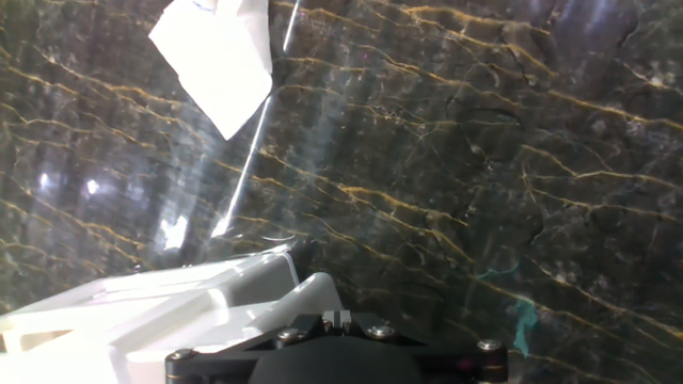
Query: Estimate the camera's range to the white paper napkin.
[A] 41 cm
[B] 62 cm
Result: A
